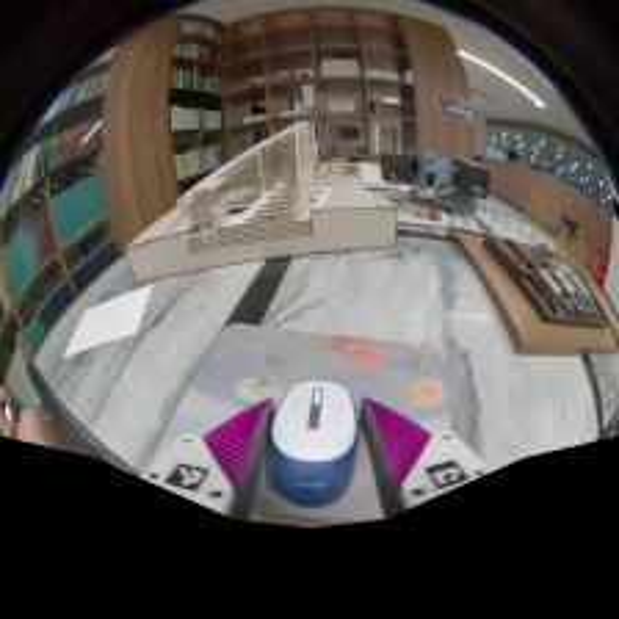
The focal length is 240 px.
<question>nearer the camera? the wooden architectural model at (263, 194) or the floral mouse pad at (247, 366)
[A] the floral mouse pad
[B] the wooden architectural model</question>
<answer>[A]</answer>
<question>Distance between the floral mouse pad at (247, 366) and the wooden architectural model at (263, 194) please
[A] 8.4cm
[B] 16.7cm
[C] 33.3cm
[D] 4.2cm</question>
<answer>[C]</answer>
